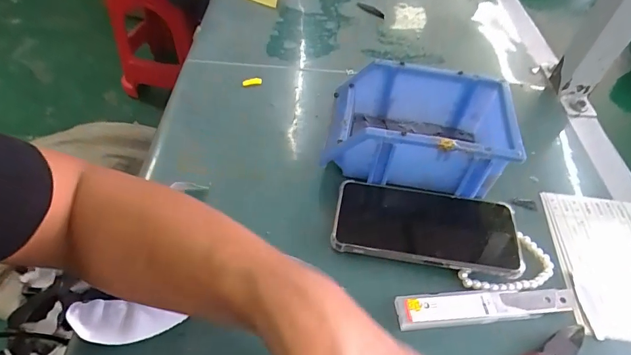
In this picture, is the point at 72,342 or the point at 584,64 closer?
the point at 72,342

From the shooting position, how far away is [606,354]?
0.31 metres

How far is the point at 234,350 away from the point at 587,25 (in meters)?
0.56

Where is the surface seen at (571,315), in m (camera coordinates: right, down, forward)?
(0.214, 0.115, 0.328)

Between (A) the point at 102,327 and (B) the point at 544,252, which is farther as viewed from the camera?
(B) the point at 544,252

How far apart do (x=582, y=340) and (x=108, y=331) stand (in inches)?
14.51

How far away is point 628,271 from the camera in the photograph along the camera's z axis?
14.41 inches

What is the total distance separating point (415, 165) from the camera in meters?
0.38

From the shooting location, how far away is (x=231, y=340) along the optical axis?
0.30m

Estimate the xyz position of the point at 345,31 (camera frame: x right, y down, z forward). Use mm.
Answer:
(48, -235, 634)

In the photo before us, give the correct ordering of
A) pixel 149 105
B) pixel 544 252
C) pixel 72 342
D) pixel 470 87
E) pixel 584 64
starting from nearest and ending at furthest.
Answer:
pixel 72 342 → pixel 544 252 → pixel 470 87 → pixel 584 64 → pixel 149 105

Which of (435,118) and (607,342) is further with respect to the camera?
(435,118)

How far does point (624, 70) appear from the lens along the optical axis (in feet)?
2.30

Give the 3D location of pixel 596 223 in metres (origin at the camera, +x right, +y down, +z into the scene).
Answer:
(0.287, 0.047, 0.401)

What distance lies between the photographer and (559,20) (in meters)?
1.00

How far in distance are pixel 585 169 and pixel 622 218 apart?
0.255 feet

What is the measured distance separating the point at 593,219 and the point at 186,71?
1.758 feet

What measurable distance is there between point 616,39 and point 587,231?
25.3cm

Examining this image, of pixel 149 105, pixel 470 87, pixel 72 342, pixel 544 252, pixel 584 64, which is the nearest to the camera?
pixel 72 342

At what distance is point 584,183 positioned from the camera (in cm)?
44.6

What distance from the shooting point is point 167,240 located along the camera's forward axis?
0.22m

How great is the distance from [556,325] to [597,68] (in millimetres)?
358

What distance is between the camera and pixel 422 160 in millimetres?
373
